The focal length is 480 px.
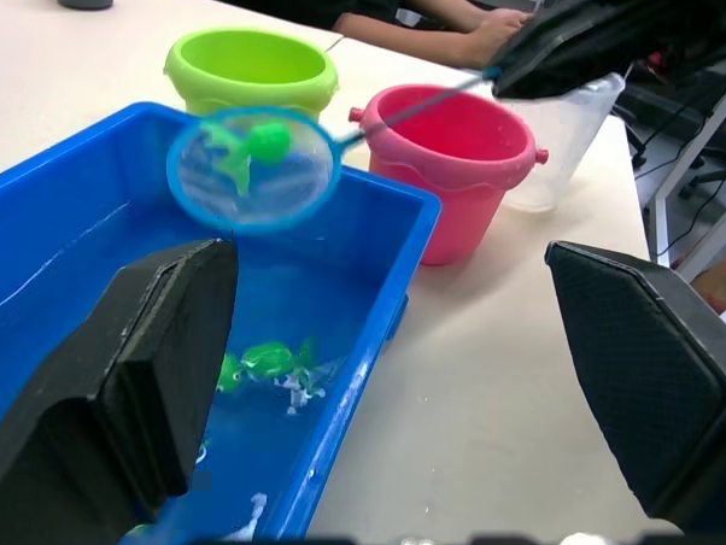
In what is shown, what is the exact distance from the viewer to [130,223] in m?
0.30

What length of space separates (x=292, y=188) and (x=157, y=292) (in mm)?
143

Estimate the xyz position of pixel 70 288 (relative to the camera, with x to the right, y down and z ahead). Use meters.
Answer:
(-0.162, 0.009, 0.259)

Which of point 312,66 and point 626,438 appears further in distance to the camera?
point 312,66

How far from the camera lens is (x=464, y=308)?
31.4 centimetres

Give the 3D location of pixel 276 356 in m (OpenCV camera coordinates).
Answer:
(-0.042, 0.041, 0.230)

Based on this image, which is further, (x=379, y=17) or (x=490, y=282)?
(x=379, y=17)

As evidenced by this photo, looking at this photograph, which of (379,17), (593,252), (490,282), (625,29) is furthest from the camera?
(379,17)

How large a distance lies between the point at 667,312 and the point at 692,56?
18.4 centimetres

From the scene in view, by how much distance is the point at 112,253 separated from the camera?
0.28 meters

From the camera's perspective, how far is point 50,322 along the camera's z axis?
241 millimetres

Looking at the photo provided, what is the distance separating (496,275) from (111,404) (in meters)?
0.32

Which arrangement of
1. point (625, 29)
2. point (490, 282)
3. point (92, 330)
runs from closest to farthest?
1. point (92, 330)
2. point (625, 29)
3. point (490, 282)

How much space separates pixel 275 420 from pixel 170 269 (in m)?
0.16

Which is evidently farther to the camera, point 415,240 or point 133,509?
point 415,240

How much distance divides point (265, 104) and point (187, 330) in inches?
9.67

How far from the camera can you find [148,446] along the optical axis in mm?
62

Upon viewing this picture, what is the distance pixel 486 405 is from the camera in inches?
10.18

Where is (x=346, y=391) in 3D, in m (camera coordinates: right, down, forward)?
(-0.006, 0.041, 0.165)

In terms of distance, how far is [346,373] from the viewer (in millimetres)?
171

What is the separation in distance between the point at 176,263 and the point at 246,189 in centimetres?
12.9

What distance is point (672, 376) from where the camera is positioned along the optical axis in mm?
63

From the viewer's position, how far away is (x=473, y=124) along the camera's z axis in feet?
1.08
